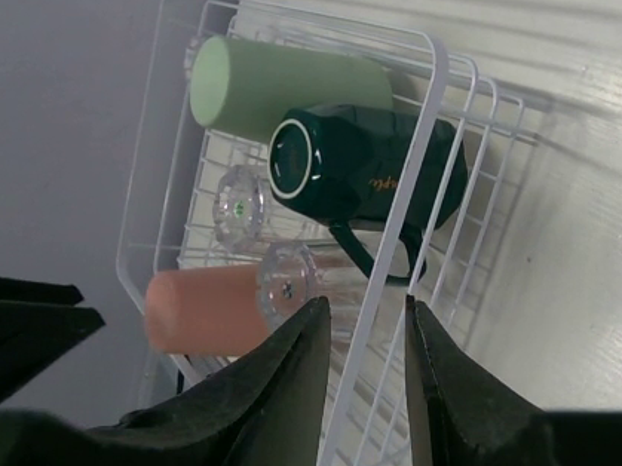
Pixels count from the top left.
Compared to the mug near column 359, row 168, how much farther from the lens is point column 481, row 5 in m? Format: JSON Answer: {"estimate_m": 0.067}
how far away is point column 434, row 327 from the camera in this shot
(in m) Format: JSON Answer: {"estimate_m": 0.116}
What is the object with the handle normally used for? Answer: It is normally used for drinking hot drinks such as coffee or tea.
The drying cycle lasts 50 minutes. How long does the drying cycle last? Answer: The drying cycle lasts 50 minutes.
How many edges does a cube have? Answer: A cube has 12 edges.
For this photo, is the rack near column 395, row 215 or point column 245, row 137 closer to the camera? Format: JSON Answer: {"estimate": "rack near column 395, row 215"}
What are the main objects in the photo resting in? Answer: They are resting in a white wire rack.
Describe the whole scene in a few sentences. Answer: A white wire rack holds a dark green mug, a light green cup, an orange-pink cup and clear glassware, all lying on their sides. The rack stands on a pale surface. Dark gripper fingers reach in from the bottom and left edges of the view.
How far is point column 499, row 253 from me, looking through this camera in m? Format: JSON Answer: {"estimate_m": 0.378}
